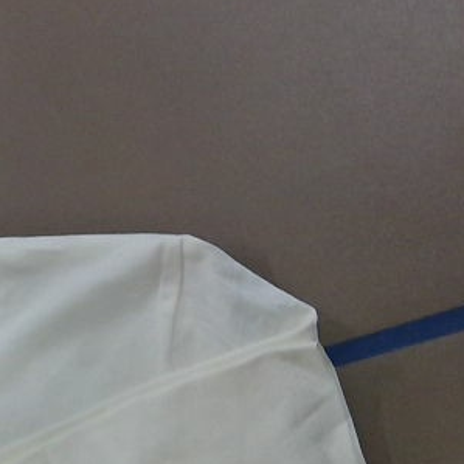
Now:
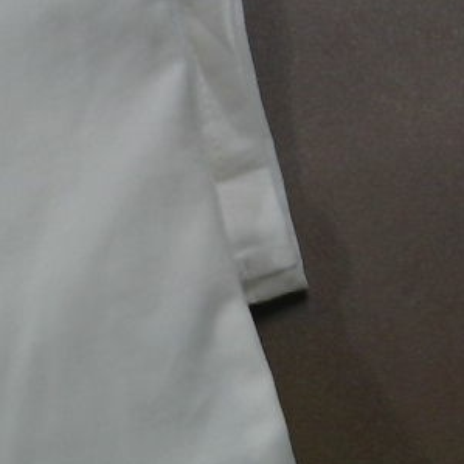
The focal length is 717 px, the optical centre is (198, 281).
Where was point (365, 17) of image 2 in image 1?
[431, 438]
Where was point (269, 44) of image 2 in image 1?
[375, 453]
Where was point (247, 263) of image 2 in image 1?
out of view
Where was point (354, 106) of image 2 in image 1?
out of view
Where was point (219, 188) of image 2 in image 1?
out of view
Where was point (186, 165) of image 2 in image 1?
out of view
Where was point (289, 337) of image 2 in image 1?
out of view
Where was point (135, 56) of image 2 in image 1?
out of view
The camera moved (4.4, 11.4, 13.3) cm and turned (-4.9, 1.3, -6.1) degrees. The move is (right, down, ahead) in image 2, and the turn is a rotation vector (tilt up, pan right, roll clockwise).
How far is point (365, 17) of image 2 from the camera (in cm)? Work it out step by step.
Match in image 1: (431, 438)
Lens distortion: small
With the camera's turn undone = (431, 438) rotated by (4.9, -1.3, 6.1) degrees = (395, 396)
Disparity in y = 396 - 17 = 379 px
Pixels from centre = 396 - 281 = 115 px
Depth = (focal length * move down - pixels from centre * move ahead) / disparity = (717 * 11.4 - 115 * 13.3) / 379 = (8173.8 - 1529.5) / 379 = 6644.3 / 379 = 17.5 cm
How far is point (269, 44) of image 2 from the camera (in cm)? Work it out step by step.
Match in image 1: (375, 453)
Lens distortion: small
With the camera's turn undone = (375, 453) rotated by (4.9, -1.3, 6.1) degrees = (339, 405)
Disparity in y = 405 - 44 = 361 px
Pixels from centre = 405 - 281 = 124 px
Depth = (focal length * move down - pixels from centre * move ahead) / disparity = (717 * 11.4 - 124 * 13.3) / 361 = (8173.8 - 1649.2) / 361 = 6524.6 / 361 = 18.1 cm
